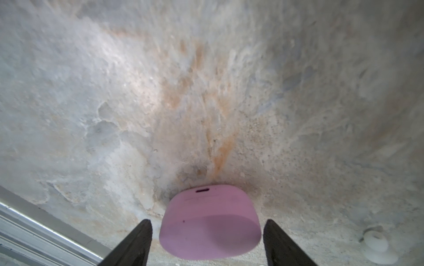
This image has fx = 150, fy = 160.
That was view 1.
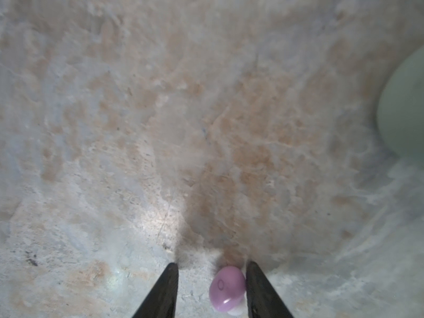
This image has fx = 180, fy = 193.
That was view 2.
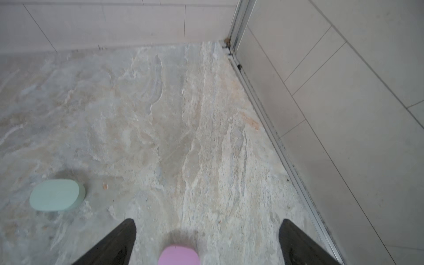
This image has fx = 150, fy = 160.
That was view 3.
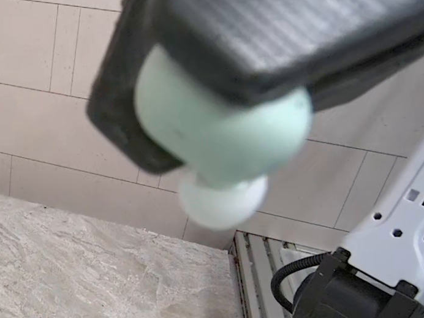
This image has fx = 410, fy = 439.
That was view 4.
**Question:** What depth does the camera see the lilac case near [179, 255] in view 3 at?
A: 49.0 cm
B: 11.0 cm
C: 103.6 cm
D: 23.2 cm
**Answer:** D: 23.2 cm

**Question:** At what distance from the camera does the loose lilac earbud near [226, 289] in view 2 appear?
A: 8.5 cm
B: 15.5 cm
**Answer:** A: 8.5 cm

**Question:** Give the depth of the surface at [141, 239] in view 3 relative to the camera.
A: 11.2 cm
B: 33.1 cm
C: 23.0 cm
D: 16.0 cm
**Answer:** C: 23.0 cm

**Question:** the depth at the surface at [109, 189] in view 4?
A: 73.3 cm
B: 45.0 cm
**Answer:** A: 73.3 cm

